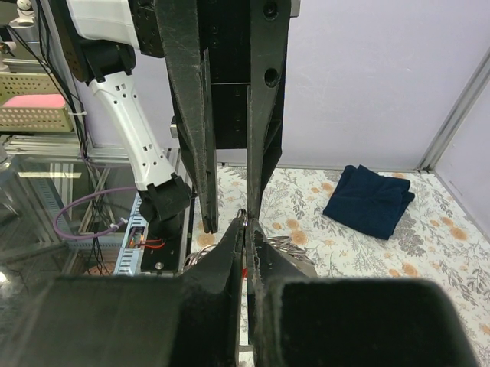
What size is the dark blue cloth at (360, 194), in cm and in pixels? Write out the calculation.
Physical size: about 16.9 cm
Endpoints: (338, 183), (401, 215)
Size in pixels = sqrt((401 - 338)^2 + (215 - 183)^2) = 71 px
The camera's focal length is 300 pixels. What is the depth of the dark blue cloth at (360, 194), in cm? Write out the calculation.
Distance from the camera = focal length * physical size / size in pixels = 300 * 16.9 / 71 = 71.4 cm
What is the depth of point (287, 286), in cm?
3.4
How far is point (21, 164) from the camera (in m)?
0.770
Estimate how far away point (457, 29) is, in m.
0.691
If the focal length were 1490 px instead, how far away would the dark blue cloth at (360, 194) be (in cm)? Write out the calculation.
Distance from the camera = focal length * physical size / size in pixels = 1490 * 16.9 / 71 = 354.7 cm
